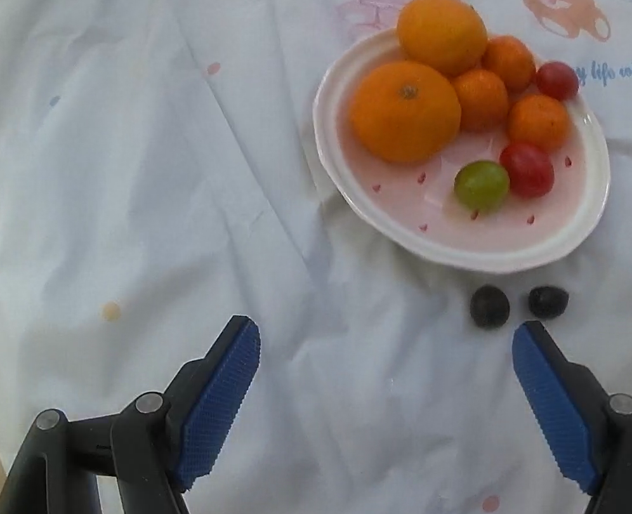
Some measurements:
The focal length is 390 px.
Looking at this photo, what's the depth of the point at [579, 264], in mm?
around 201 mm
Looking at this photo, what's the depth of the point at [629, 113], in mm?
around 226 mm
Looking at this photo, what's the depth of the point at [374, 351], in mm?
around 192 mm
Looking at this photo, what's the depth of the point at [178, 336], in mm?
around 185 mm
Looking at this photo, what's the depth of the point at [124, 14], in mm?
around 256 mm
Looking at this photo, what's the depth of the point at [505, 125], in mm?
around 229 mm
